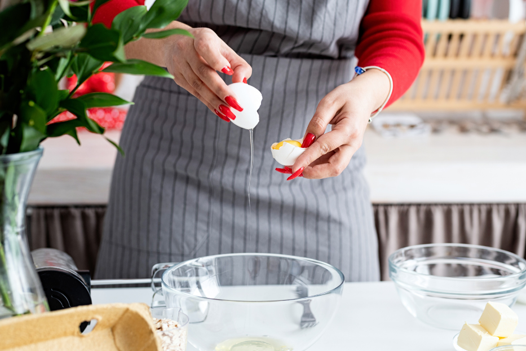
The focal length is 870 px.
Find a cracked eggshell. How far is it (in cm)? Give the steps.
Position in the image: (246, 104)
Endpoints: (244, 83), (248, 129)
Apparent size = √((248 - 244)² + (129 - 83)²) = 46 px
Physical size ≈ 5.6 cm
Distance from the camera = focal length · physical size / apparent size = 870 · 5.6 / 46 = 105.9 cm
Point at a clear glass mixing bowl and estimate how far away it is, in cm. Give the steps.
Position in the image: (253, 303)
Endpoints: (165, 302), (337, 305)
Apparent size = √((337 - 165)² + (305 - 302)²) = 172 px
Physical size ≈ 18.6 cm
Distance from the camera = focal length · physical size / apparent size = 870 · 18.6 / 172 = 94.1 cm
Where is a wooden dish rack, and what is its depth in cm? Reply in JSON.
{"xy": [481, 67], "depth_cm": 228.4}
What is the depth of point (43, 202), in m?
1.775
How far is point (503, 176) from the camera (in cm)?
183.4
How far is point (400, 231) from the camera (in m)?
1.890
